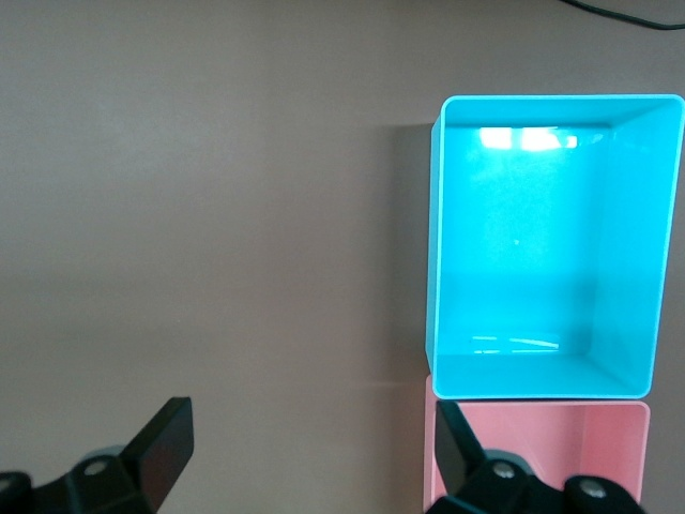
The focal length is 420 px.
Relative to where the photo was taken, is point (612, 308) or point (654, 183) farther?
point (612, 308)

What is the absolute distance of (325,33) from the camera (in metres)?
0.490

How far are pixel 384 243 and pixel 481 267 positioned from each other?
0.420 feet

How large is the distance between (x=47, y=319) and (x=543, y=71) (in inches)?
27.95

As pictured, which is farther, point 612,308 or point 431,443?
point 431,443

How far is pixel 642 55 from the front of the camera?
1.605 feet

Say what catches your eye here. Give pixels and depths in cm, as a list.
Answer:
- blue bin (434, 246): 46.5 cm

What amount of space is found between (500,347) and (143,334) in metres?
0.476

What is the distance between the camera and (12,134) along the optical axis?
1.687 ft

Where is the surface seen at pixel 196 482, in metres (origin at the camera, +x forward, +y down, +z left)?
(0.585, 0.319, 0.212)

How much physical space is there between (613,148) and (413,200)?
24.9cm

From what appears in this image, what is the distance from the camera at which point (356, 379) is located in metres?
0.558

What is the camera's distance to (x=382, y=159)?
512 mm

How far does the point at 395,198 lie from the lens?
52.0 centimetres

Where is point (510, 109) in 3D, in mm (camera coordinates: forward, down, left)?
(437, -158, -175)

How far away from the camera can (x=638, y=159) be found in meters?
0.457

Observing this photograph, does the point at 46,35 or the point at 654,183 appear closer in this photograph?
the point at 654,183

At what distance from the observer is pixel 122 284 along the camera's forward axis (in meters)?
0.542
